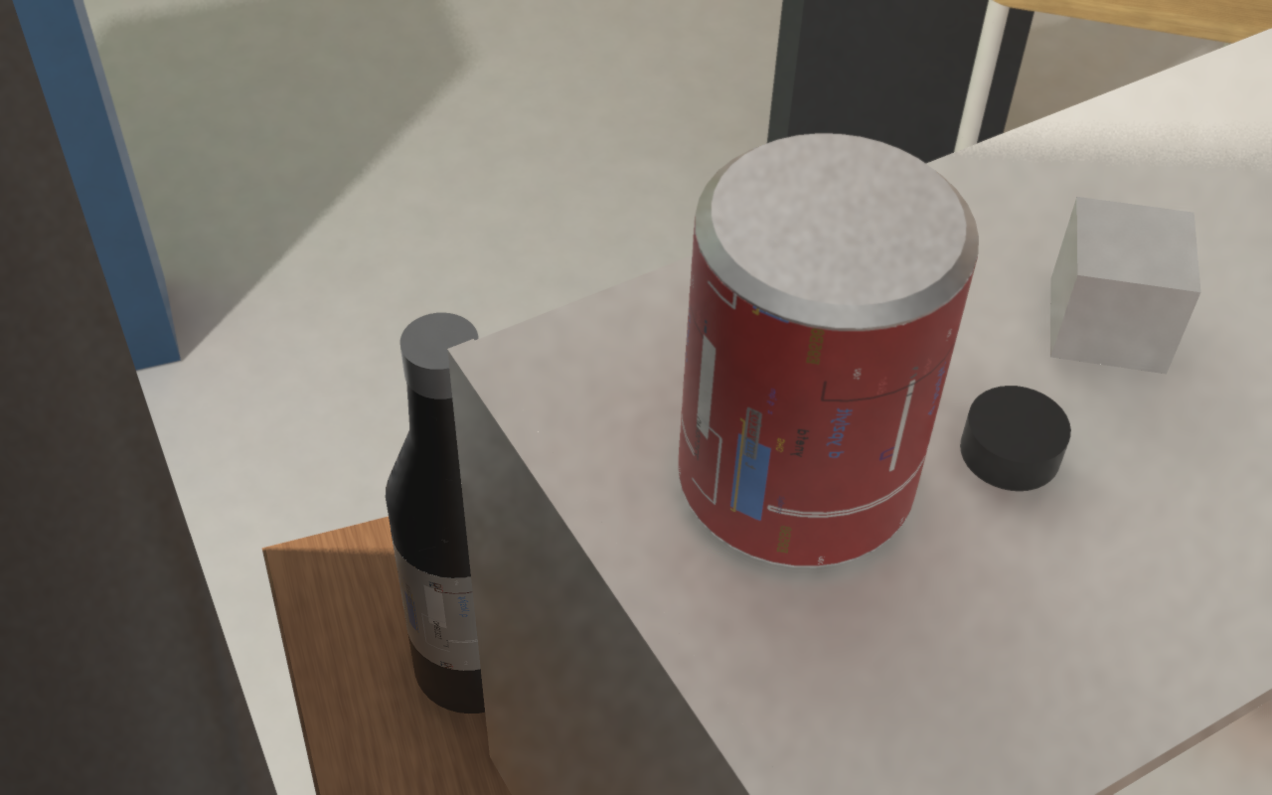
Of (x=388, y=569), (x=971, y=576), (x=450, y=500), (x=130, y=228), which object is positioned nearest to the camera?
(x=971, y=576)

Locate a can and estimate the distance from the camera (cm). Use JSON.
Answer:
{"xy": [818, 344], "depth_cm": 37.9}

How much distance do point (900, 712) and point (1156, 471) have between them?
0.413 feet

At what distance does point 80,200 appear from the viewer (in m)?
1.881

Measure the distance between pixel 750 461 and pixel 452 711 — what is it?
0.365 meters

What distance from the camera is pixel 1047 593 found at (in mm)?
451

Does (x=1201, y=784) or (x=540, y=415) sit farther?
(x=1201, y=784)

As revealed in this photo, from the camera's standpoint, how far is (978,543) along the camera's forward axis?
463 millimetres

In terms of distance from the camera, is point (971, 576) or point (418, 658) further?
point (418, 658)

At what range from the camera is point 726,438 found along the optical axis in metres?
0.422

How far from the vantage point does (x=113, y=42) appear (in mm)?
2616

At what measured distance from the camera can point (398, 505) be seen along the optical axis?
0.637 meters

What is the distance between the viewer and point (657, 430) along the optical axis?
0.489m

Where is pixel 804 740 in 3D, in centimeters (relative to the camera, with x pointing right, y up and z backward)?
(4.6, -9.4, -41.7)

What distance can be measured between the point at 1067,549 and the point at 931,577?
44mm

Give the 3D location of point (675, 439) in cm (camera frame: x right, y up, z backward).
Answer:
(1.3, -1.3, -48.7)

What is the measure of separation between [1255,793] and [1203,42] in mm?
2252

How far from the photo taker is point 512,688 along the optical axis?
62.0cm
